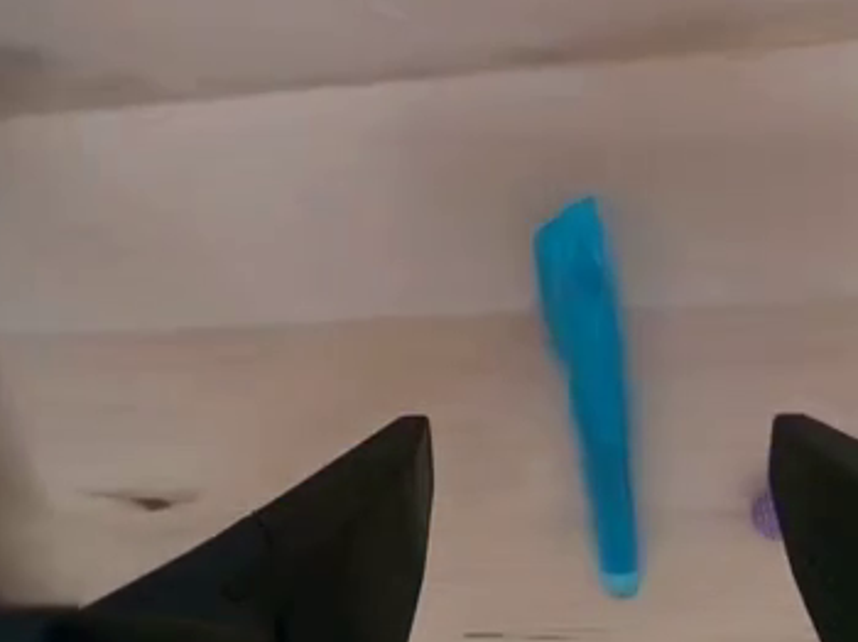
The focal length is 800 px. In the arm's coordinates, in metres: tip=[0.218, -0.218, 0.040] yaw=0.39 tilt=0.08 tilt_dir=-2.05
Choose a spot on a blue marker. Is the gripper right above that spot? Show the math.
Blue marker: pixel (574, 270)
Where the gripper would land: (605, 318)
Gap right in the picture ≈ -0.006 m
Gap up in the picture ≈ 0.009 m
Picture right, in the arm's axes = (cos(yaw), sin(yaw)) = (cos(0.39), sin(0.39)) = (0.925, 0.380)
Picture up, in the arm's axes = (-sin(yaw), cos(yaw)) = (-0.380, 0.925)
Move = gap right · picture right + gap up · picture up = -0.006 · (0.925, 0.380) + 0.009 · (-0.380, 0.925) = (-0.009, 0.006) m
Target = tip + move = (0.218, -0.218) + (-0.009, 0.006) = (0.209, -0.212) m
Distance to move = √((-0.009)² + 0.006²) = 0.011 m
Lined up (within 0.02 m)? 0.011 < 0.02, so yes
